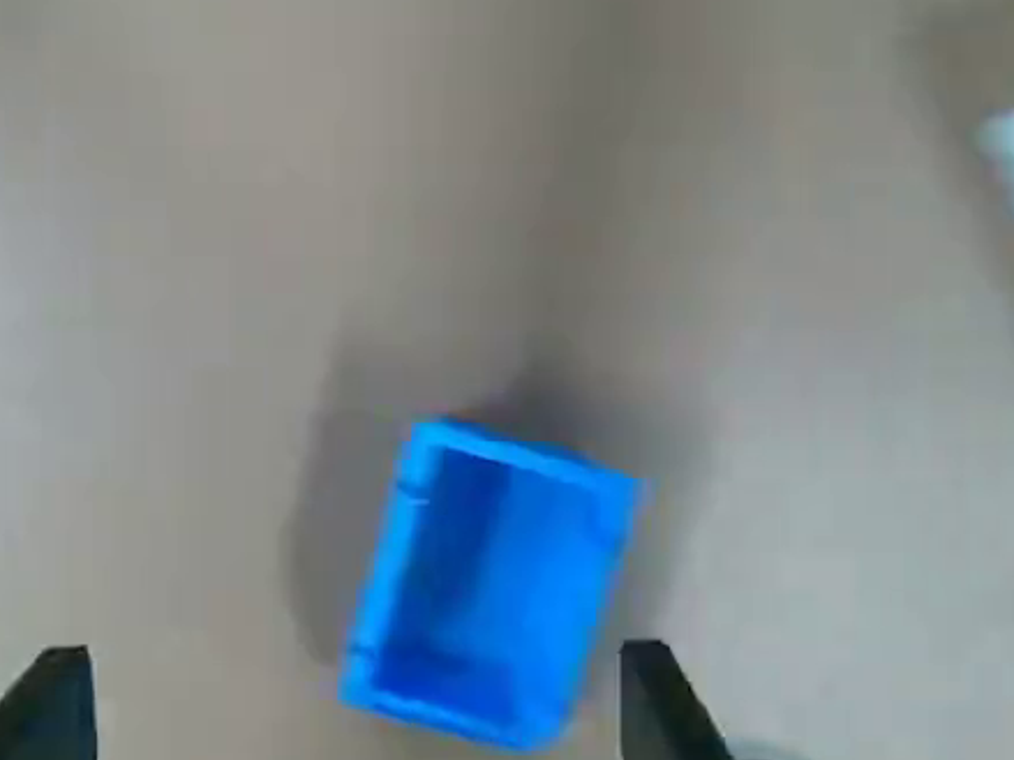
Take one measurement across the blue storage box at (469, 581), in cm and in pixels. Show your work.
True size: about 11.6 cm
Edges: (375, 555), (599, 618)
Size in the image = sqrt((599 - 375)^2 + (618 - 555)^2) = 233 px
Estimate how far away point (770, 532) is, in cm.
52.0
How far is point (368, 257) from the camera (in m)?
0.512
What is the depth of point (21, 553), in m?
0.534
